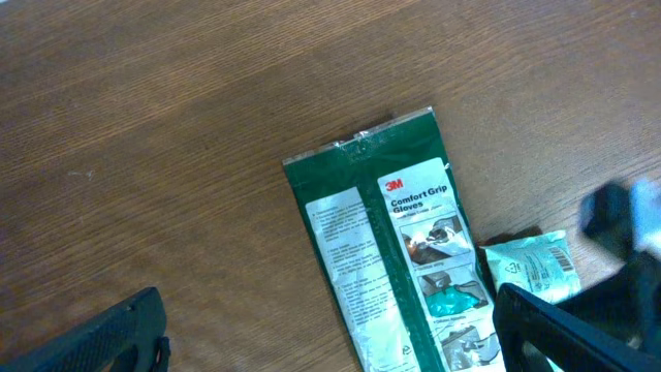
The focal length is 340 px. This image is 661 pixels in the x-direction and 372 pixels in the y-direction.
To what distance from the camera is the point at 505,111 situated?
333 millimetres

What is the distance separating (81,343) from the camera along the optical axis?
2.55 inches

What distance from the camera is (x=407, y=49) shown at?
1.071 feet

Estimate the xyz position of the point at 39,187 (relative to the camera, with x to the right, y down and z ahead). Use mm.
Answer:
(-261, 1, 296)

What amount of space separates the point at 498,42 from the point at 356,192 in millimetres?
210

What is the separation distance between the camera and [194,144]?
0.308 meters

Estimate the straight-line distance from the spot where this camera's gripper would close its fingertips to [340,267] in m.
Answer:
0.212

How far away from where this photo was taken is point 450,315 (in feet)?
0.982

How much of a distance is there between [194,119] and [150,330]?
0.835 feet

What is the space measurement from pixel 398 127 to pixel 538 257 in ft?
0.576

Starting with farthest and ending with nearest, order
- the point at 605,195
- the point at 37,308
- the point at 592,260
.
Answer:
the point at 592,260, the point at 37,308, the point at 605,195

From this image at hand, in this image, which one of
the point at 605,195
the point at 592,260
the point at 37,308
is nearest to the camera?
the point at 605,195

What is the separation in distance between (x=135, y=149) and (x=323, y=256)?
19.7 centimetres

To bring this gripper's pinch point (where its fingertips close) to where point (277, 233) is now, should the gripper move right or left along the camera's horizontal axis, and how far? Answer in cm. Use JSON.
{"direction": "left", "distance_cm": 4.9}

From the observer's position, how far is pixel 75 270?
296 millimetres

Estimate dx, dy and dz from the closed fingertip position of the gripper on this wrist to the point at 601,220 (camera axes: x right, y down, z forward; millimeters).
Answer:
(151, -15, 89)

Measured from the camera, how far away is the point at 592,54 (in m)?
0.341

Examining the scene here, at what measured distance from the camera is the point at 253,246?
0.309 metres

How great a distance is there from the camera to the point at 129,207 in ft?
0.991

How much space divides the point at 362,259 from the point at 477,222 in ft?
0.400

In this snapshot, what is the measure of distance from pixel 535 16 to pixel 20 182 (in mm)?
515

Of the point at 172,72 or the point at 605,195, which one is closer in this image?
the point at 605,195

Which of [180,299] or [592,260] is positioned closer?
[180,299]

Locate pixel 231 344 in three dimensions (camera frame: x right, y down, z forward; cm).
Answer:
(-9.1, 14.5, 30.5)

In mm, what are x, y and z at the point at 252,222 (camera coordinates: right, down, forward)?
(-73, 34, 310)

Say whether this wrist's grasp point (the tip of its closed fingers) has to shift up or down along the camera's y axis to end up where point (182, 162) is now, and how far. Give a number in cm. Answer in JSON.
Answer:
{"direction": "up", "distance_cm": 5.5}
